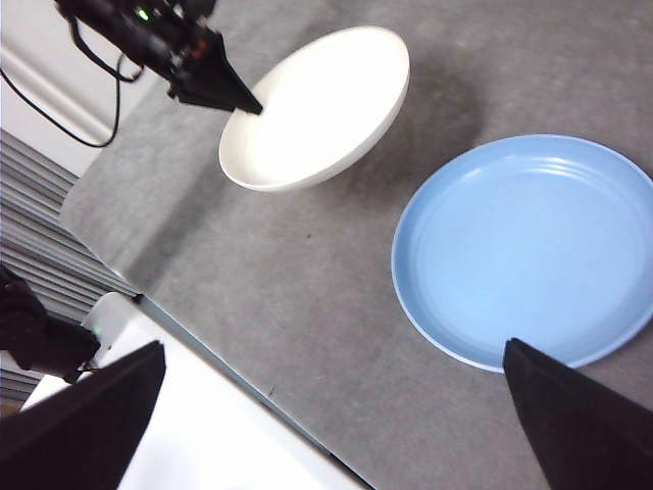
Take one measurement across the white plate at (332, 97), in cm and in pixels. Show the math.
True span ≈ 18.6 cm
Opposite edges: (235, 182), (401, 40)
Span in pixels = √((401 − 235)² + (182 − 40)²) = 218 px
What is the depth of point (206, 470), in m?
0.418
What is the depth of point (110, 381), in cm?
9.8
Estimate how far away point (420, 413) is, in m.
0.353
